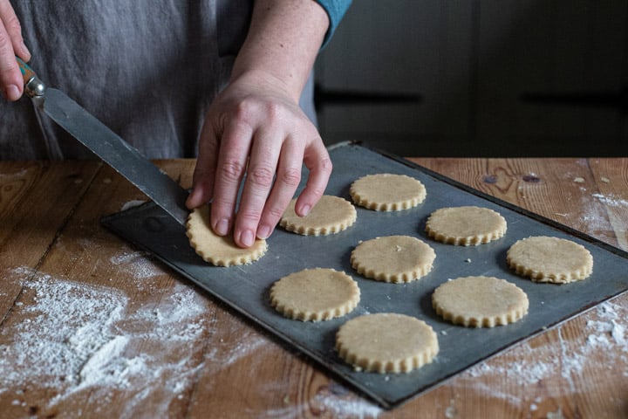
A ruler laid along the raw shortbread round @ x=386, y=343 would read about 6.6 cm.
A straight line from the raw shortbread round @ x=386, y=343 to the knife blade @ x=106, y=146 would be 27.8 cm long.
